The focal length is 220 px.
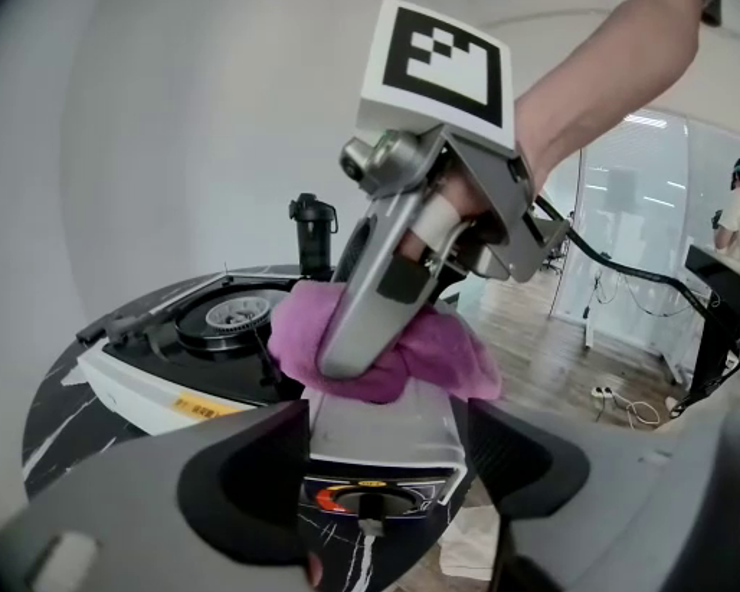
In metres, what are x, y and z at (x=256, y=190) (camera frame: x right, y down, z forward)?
(-0.464, -0.423, 0.794)

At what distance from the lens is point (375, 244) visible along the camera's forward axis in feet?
0.361

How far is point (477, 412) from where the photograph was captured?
5.9cm

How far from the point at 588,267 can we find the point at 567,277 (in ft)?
0.988

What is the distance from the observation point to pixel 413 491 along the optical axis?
0.077m

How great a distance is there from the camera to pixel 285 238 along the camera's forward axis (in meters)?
0.936

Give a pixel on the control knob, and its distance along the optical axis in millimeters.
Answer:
(363,499), 77 millimeters

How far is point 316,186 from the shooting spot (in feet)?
3.083

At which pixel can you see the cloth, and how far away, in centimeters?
(393,355), 13.3 centimeters

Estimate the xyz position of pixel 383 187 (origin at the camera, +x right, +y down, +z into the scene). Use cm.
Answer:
(0.7, -6.3, 11.8)

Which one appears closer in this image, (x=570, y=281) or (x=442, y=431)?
(x=442, y=431)

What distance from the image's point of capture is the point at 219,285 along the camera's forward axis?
26.2 cm

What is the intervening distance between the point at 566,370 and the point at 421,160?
2317 mm

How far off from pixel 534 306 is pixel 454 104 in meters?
3.378

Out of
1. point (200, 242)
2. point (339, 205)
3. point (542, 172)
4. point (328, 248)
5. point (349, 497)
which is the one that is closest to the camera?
point (349, 497)

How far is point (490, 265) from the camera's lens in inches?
4.87

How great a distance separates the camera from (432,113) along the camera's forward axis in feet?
0.247

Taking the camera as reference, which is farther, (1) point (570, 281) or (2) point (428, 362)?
(1) point (570, 281)

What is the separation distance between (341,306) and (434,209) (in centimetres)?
7.1
